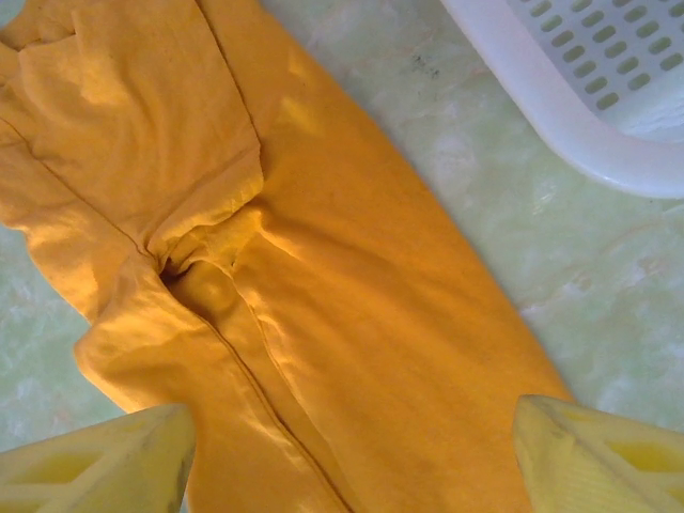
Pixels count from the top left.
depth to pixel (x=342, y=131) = 227 millimeters.
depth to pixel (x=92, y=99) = 258 millimeters.
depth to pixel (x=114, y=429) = 78 millimeters.
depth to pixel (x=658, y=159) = 105 millimeters.
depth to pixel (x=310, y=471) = 225 millimeters.
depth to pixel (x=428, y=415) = 213 millimeters.
